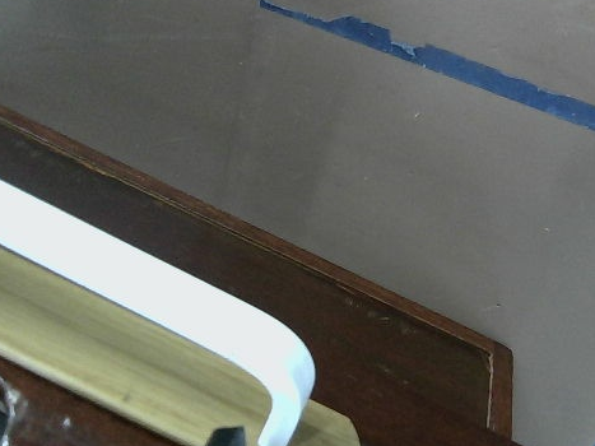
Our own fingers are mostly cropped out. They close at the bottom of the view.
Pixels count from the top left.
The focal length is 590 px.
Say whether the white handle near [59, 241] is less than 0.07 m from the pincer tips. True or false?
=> false
